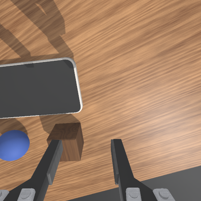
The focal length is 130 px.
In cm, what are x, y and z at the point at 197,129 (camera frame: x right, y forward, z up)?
(14.0, 19.9, -4.2)

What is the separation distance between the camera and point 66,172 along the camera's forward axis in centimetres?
24.5

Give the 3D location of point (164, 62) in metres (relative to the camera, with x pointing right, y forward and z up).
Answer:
(0.075, 0.162, 0.044)

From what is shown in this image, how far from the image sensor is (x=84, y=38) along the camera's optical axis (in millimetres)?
153

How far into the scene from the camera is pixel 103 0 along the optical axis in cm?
13.8

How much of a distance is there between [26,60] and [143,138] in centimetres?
19.5

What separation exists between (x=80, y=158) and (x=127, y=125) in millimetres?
81

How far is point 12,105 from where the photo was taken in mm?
181

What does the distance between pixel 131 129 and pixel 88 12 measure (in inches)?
6.32

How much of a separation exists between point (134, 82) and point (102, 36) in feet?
0.22

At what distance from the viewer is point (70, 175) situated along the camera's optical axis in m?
0.25

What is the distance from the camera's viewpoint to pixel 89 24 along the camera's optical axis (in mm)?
147

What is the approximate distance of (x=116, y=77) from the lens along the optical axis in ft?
0.56

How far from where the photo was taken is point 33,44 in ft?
0.51

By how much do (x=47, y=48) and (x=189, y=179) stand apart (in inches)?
12.23

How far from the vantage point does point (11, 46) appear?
158 mm

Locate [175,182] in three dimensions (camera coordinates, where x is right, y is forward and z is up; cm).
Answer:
(13.6, 24.8, -14.8)

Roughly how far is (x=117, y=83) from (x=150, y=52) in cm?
5.1
